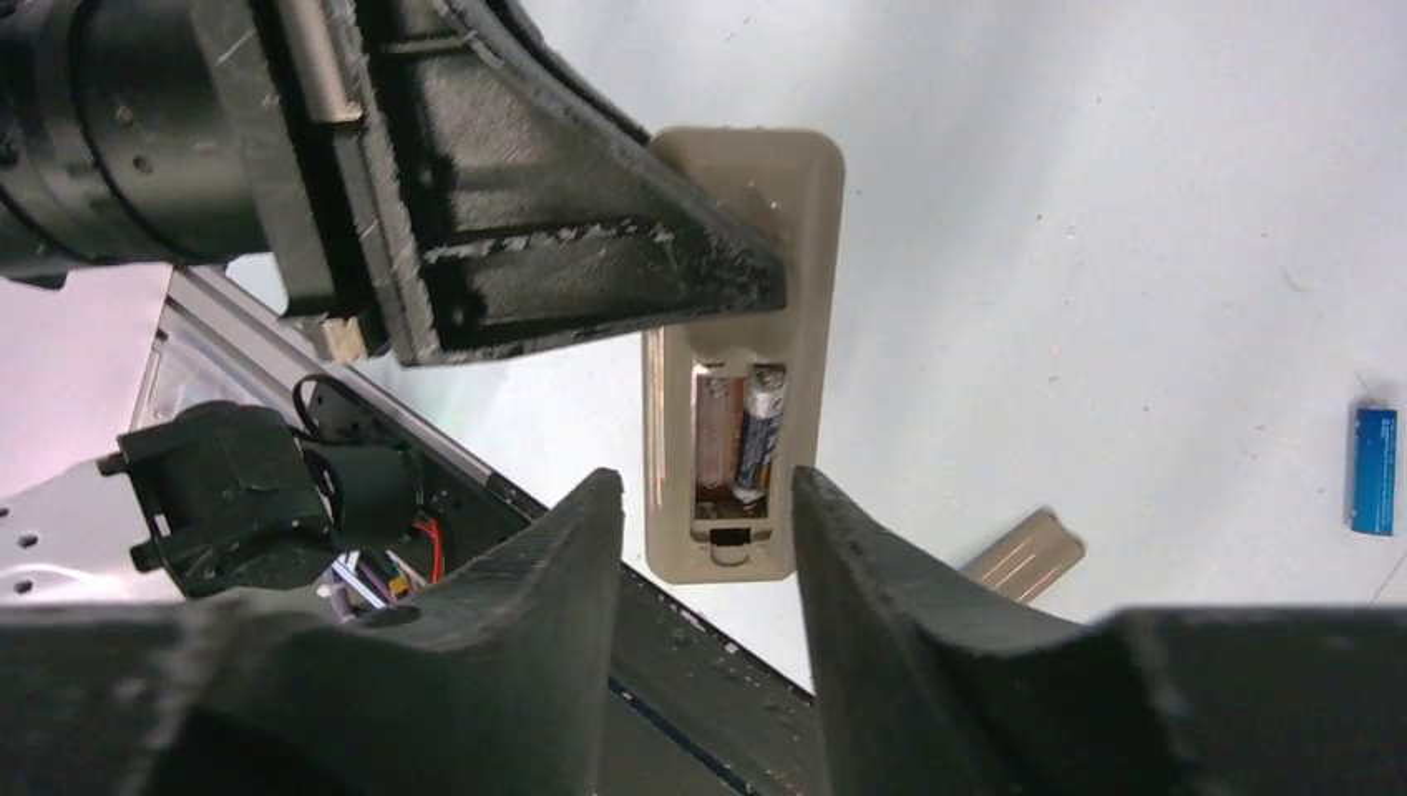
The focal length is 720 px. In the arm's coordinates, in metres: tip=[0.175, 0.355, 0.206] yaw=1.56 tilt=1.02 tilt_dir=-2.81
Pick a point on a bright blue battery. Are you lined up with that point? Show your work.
Bright blue battery: at (1374, 422)
Where the gripper would land if it went straight down: (782, 473)
Error right in the picture ≈ 0.156 m
Error up in the picture ≈ 0.015 m
Picture right, in the arm's axes = (cos(yaw), sin(yaw)) = (cos(1.56), sin(1.56)) = (0.011, 1.000)
Picture up, in the arm's axes = (-sin(yaw), cos(yaw)) = (-1.000, 0.011)
Move = error right × picture right + error up × picture up = 0.156 × (0.011, 1.000) + 0.015 × (-1.000, 0.011) = (-0.013, 0.156) m
Goal = tip + move = (0.175, 0.355) + (-0.013, 0.156) = (0.162, 0.511) m
Length of the move = √((-0.013)² + 0.156²) = 0.157 m
Lined up (within 0.02 m)? 0.157 ≥ 0.02, so no
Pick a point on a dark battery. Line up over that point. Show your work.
Dark battery: at (764, 397)
Where the gripper would land if it went straight down: (782, 473)
Error right in the picture ≈ 0.001 m
Error up in the picture ≈ 0.019 m
Picture right, in the arm's axes = (cos(yaw), sin(yaw)) = (cos(1.56), sin(1.56)) = (0.011, 1.000)
Picture up, in the arm's axes = (-sin(yaw), cos(yaw)) = (-1.000, 0.011)
Move = error right × picture right + error up × picture up = 0.001 × (0.011, 1.000) + 0.019 × (-1.000, 0.011) = (-0.019, 0.001) m
Goal = tip + move = (0.175, 0.355) + (-0.019, 0.001) = (0.156, 0.356) m
Length of the move = √((-0.019)² + 0.001²) = 0.019 m
Already lined up (within 0.02 m)? 0.019 < 0.02, so yes
